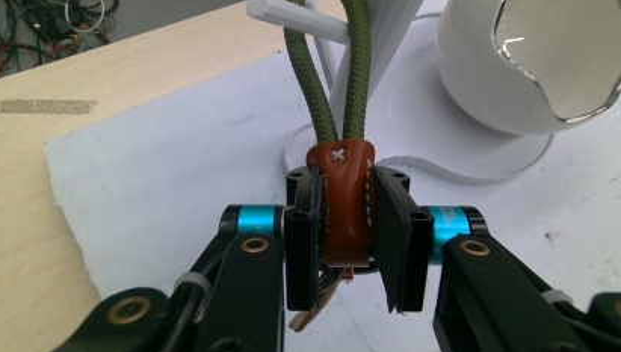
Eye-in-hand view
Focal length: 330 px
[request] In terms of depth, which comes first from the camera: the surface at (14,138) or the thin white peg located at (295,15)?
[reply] The thin white peg located at (295,15).
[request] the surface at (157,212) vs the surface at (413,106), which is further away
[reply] The surface at (413,106).
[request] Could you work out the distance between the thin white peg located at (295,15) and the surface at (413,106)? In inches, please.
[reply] 8.0 in.
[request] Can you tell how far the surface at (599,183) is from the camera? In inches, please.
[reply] 11.0 in.
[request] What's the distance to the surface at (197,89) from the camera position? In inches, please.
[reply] 10.3 in.
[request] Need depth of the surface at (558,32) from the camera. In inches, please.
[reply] 10.1 in.
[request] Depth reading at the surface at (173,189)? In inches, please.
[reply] 9.1 in.
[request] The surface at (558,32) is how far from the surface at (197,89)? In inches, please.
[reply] 11.4 in.
